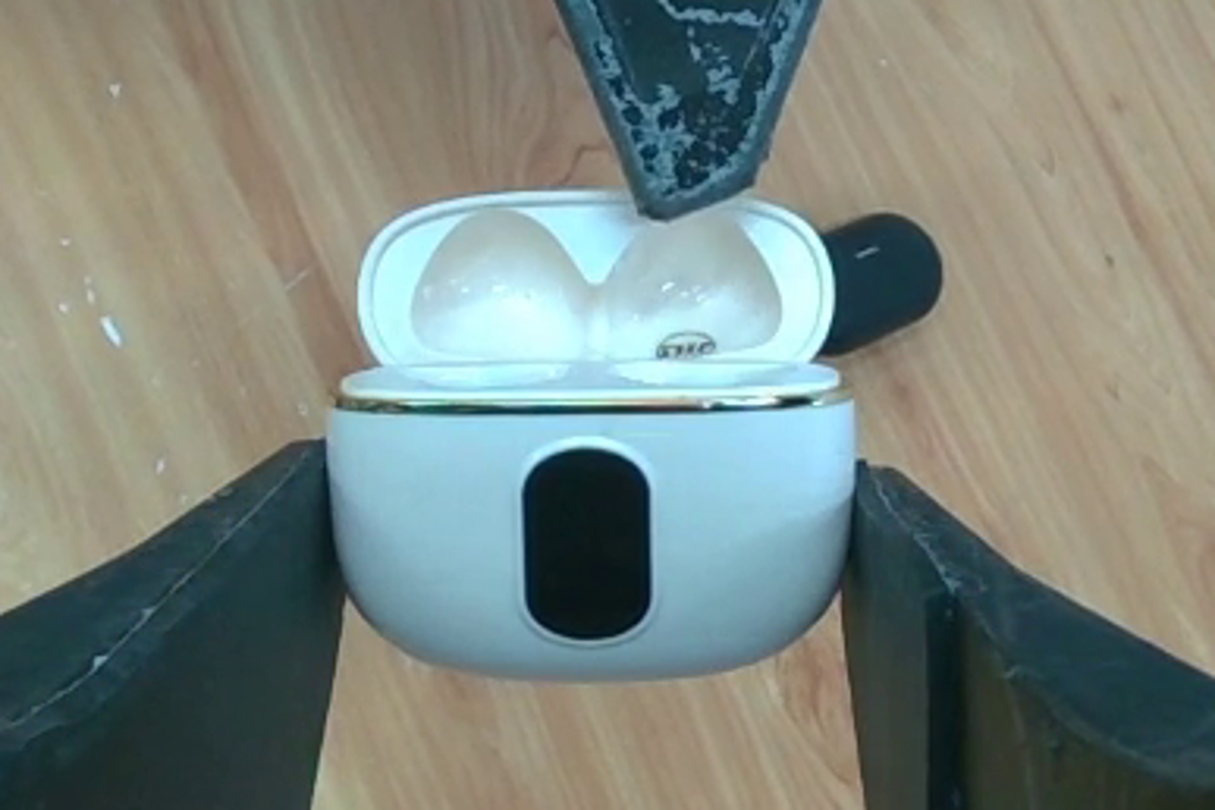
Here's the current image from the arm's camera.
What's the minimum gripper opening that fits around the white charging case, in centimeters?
5.1 centimetres
